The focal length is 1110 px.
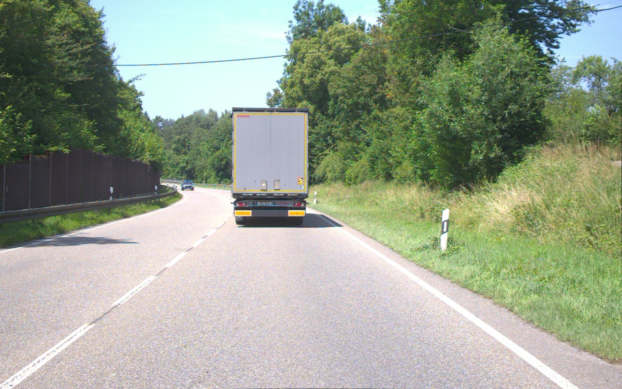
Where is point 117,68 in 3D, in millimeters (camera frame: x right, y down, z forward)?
(-11338, -7165, 65674)

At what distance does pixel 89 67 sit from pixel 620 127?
2842 cm

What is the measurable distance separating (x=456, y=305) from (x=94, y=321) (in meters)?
4.42

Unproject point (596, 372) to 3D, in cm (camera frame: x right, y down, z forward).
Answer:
(229, 144, 885)

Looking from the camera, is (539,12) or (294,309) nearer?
(294,309)

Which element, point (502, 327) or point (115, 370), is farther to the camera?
point (502, 327)

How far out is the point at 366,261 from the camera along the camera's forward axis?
21.1m

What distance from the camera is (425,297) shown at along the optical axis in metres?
14.7

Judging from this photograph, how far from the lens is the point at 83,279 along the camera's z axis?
1698 centimetres

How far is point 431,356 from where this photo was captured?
963cm

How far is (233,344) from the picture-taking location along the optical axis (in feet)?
33.9

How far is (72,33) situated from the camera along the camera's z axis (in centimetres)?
5325

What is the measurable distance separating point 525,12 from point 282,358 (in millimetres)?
43581

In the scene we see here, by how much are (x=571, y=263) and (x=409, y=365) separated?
268 inches

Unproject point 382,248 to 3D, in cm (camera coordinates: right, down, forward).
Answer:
(166, 130, 2520)

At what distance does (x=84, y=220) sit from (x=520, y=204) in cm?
1483

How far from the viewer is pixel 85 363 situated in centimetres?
904

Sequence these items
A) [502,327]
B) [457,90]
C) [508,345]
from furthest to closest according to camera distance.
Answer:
[457,90] > [502,327] > [508,345]

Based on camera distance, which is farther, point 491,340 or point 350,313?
point 350,313

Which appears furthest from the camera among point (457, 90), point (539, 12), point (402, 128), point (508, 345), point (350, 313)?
point (402, 128)

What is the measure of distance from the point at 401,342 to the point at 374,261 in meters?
10.8

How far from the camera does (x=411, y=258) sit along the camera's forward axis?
2198cm

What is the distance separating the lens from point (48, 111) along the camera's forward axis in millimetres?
47796
